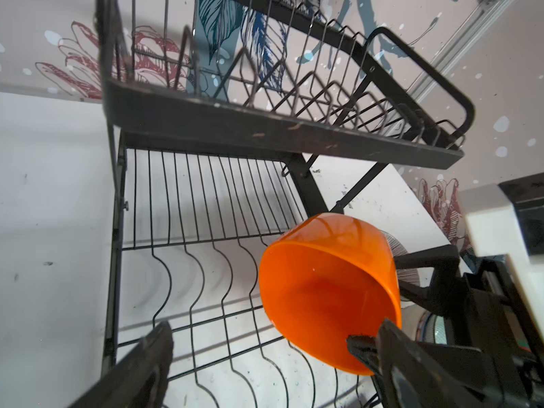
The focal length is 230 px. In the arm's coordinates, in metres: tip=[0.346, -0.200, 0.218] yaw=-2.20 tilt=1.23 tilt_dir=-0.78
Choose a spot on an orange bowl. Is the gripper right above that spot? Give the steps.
Orange bowl: at (344, 255)
Spot straight below the gripper: (191, 383)
Error right in the picture ≈ 0.057 m
Error up in the picture ≈ 0.049 m
Picture right, in the arm's axes = (cos(yaw), sin(yaw)) = (cos(-2.20), sin(-2.20)) = (-0.589, -0.808)
Picture up, in the arm's axes = (-sin(yaw), cos(yaw)) = (0.808, -0.589)
Move = error right × picture right + error up × picture up = 0.057 × (-0.589, -0.808) + 0.049 × (0.808, -0.589) = (0.006, -0.075) m
New position = tip + move = (0.346, -0.200) + (0.006, -0.075) = (0.352, -0.275) m
Length of the move = √(0.006² + (-0.075)²) = 0.075 m
Lined up (within 0.02 m)? 0.075 ≥ 0.02, so no
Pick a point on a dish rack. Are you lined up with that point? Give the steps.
Dish rack: at (215, 184)
Spot straight below the gripper: (191, 383)
Error right in the picture ≈ -0.020 m, after correcting for the viewing angle (in raw pixels, the point is right of the landing spot)
Error up in the picture ≈ 0.239 m
Picture right, in the arm's axes = (cos(yaw), sin(yaw)) = (cos(-2.20), sin(-2.20)) = (-0.589, -0.808)
Picture up, in the arm's axes = (-sin(yaw), cos(yaw)) = (0.808, -0.589)
Move = error right × picture right + error up × picture up = -0.020 × (-0.589, -0.808) + 0.239 × (0.808, -0.589) = (0.205, -0.125) m
New position = tip + move = (0.346, -0.200) + (0.205, -0.125) = (0.551, -0.325) m
Length of the move = √(0.205² + (-0.125)²) = 0.240 m
Lined up (within 0.02 m)? 0.240 ≥ 0.02, so no
